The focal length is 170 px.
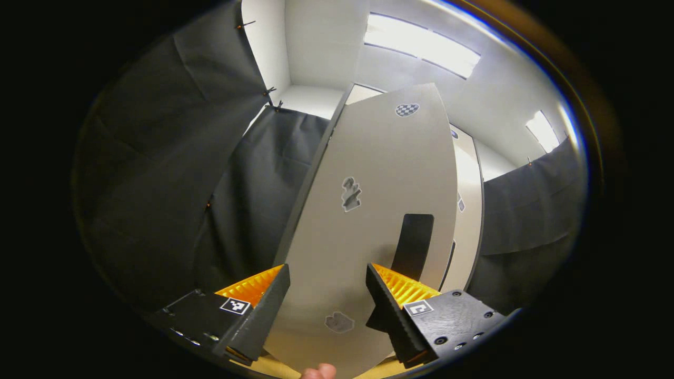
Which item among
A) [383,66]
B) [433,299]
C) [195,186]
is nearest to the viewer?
[433,299]

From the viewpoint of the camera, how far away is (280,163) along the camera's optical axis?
0.824m

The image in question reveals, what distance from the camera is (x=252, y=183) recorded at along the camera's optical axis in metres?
0.735

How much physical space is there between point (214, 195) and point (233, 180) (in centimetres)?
12.3

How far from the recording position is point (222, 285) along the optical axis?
0.528m

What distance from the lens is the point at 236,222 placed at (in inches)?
25.56

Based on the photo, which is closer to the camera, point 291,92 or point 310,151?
point 310,151

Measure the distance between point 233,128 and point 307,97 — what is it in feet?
4.745

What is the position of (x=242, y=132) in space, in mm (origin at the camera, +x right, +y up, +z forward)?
(-498, 355, 749)

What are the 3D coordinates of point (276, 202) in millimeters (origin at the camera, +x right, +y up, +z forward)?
(-281, -64, 756)

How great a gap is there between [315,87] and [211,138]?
1833 mm

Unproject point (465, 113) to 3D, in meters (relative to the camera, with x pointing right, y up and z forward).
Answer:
(1.602, 1.078, 1.396)

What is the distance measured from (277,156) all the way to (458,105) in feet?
6.760

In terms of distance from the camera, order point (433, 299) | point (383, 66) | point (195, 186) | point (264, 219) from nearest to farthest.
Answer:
point (433, 299), point (195, 186), point (264, 219), point (383, 66)

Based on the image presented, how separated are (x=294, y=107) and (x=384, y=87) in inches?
44.16

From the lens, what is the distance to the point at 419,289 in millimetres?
87

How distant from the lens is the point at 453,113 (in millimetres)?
1502

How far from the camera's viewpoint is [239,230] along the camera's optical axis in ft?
2.119

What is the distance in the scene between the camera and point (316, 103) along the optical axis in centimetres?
172.9

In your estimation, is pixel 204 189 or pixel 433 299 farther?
pixel 204 189

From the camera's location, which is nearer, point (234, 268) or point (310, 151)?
point (234, 268)

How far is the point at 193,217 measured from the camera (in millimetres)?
522

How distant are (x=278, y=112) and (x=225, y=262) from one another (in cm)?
99.9
